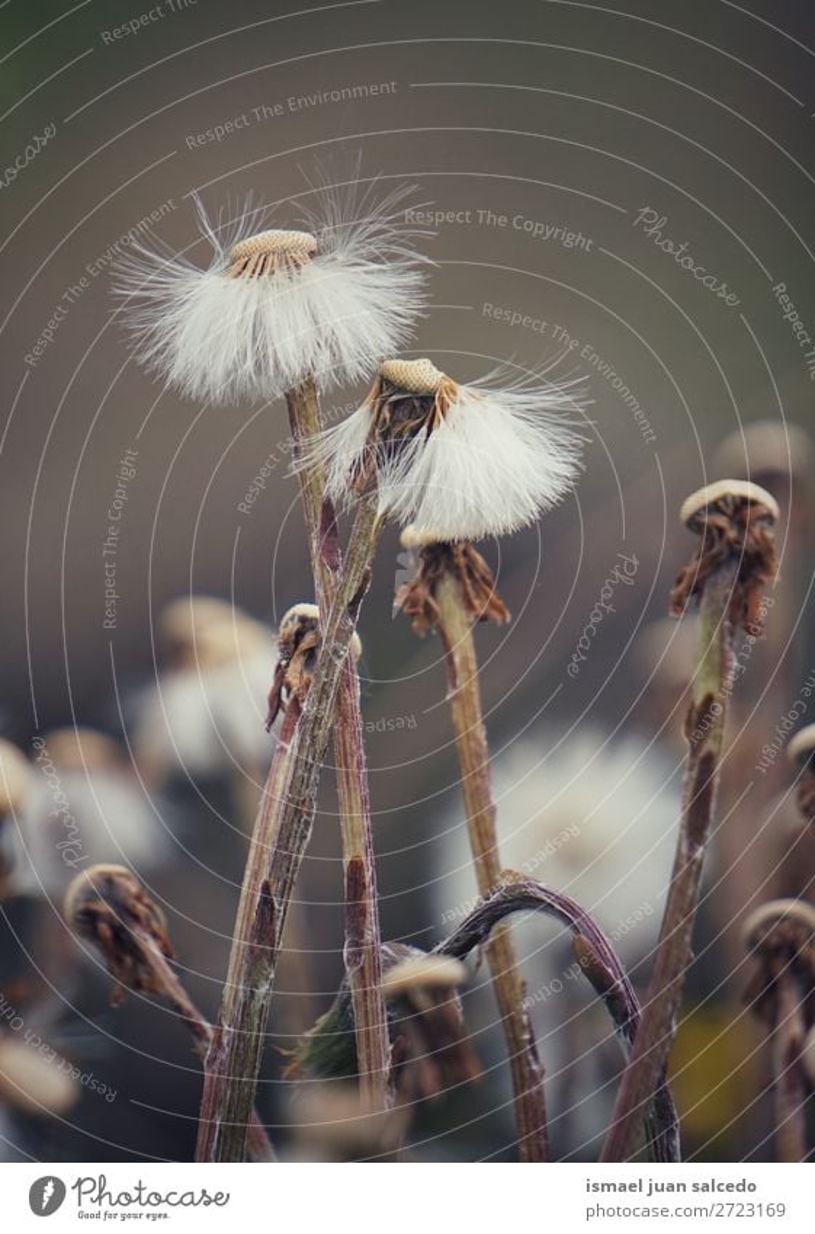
<question>How far off is the plant stem @ column 350, row 782 from whoever took this picture? Reply in plain English.</question>
<answer>Approximately 20cm.</answer>
<question>How far from the camera would you say the white pappus hairs @ column 278, row 295 is? Reply in plain English.</question>
<answer>Roughly 19cm from the viewpoint.</answer>
<question>please estimate depth for the point at column 166, row 675
Reply in plain English.</question>
<answer>Approximately 20cm.</answer>
<question>Give me the range from the camera to the point at column 712, row 920. Reply in plain English.</question>
<answer>Somewhere near 20cm.</answer>
<question>Now find how far the white pappus hairs @ column 278, row 295 is from the plant stem @ column 350, row 782. Reply in plain English.</question>
<answer>5cm</answer>
